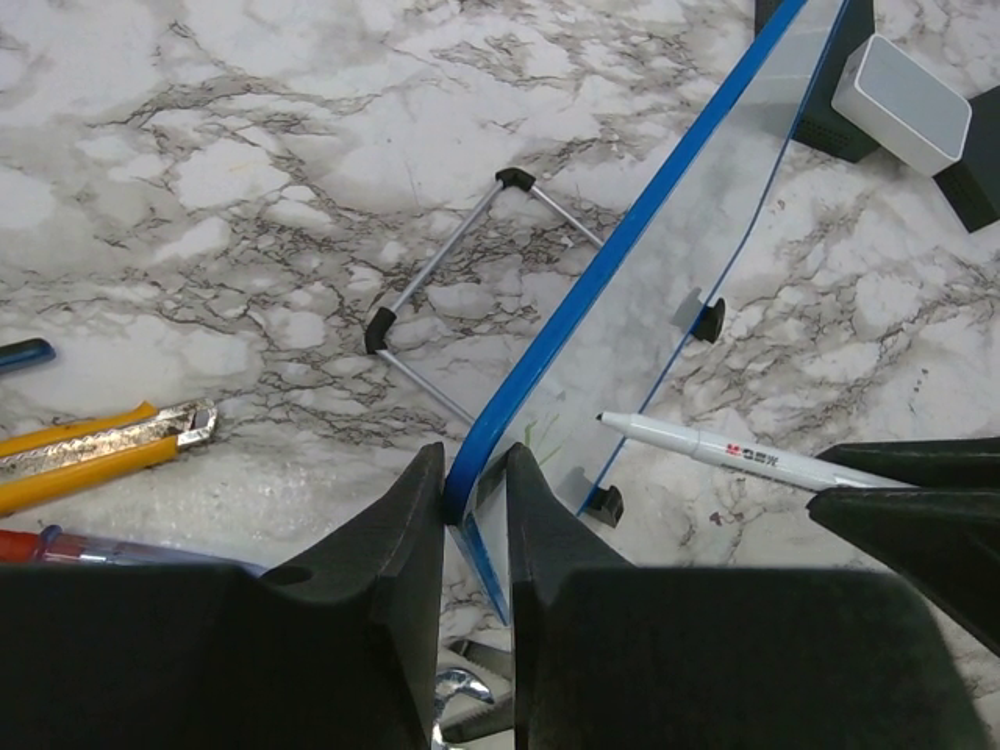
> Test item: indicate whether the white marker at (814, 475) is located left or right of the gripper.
right
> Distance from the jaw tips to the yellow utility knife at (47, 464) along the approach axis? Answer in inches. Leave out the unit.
2.5
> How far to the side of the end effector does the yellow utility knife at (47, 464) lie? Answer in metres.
0.196 to the left
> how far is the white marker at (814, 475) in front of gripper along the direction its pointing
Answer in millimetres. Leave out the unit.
11
